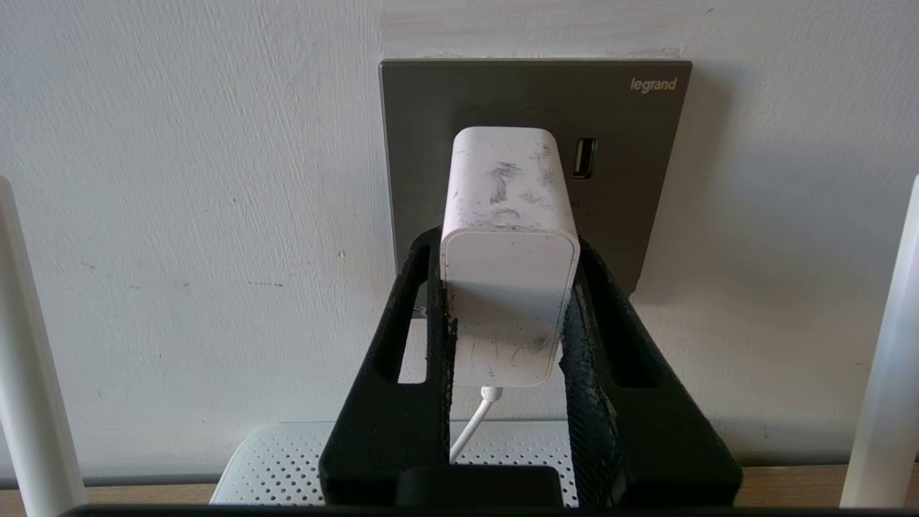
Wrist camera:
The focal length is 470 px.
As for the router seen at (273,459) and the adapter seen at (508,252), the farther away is the router.
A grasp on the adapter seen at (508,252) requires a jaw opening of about 3 cm.
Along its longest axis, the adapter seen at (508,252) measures 7 cm.
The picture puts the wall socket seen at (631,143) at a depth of 14 cm.
